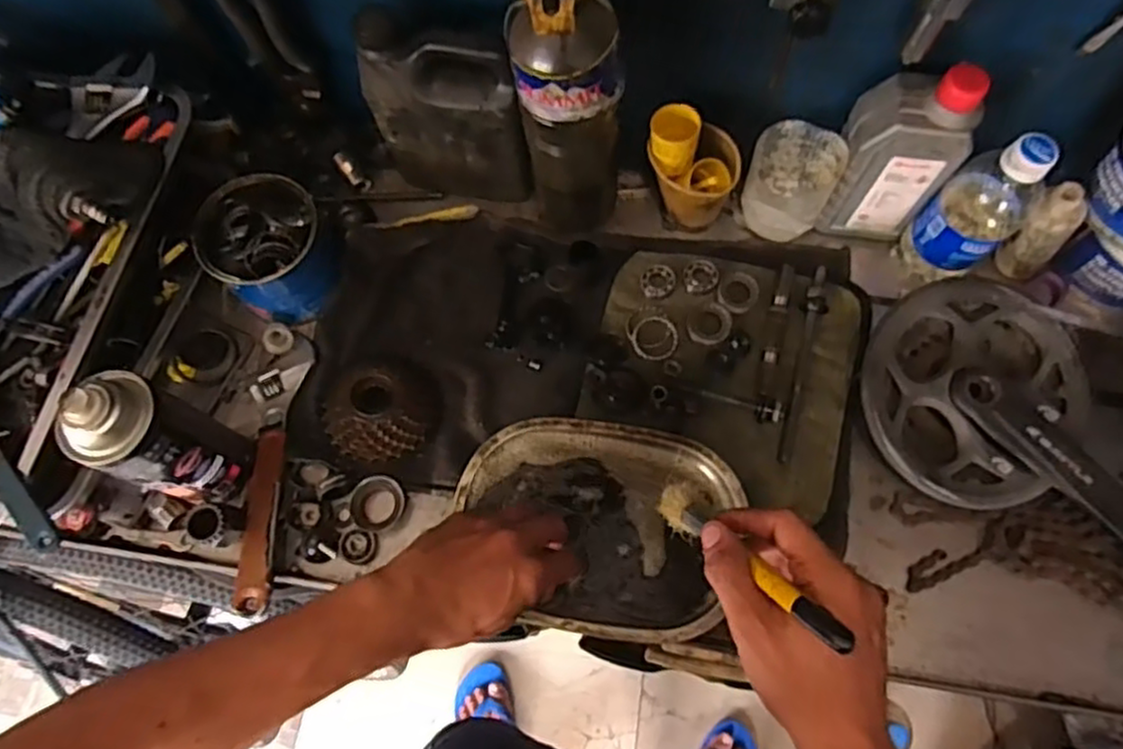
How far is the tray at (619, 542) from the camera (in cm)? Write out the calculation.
Endpoints: (453, 504), (747, 504)
Real span ≈ 22.5 cm
Apparent span = 747 - 453 = 294 px
Focal length ≈ 720 px
Distance = focal length · real span / apparent span = 720 · 22.5 / 294 = 55.1 cm
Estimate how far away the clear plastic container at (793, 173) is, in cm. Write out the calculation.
Endpoints: (812, 123), (769, 240)
Real span ≈ 10.7 cm
Apparent span = √((812 - 769)² + (240 - 123)²) = 125 px
Distance = focal length · real span / apparent span = 720 · 10.7 / 125 = 61.6 cm
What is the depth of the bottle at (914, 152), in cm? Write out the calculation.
Endpoints: (923, 73), (878, 240)
Real span ≈ 13.8 cm
Apparent span = √((923 - 878)² + (240 - 73)²) = 173 px
Distance = focal length · real span / apparent span = 720 · 13.8 / 173 = 57.4 cm
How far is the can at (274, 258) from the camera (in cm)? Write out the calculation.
Endpoints: (190, 240), (340, 240)
Real span ≈ 13.0 cm
Apparent span = 340 - 190 = 150 px
Distance = focal length · real span / apparent span = 720 · 13.0 / 150 = 62.4 cm
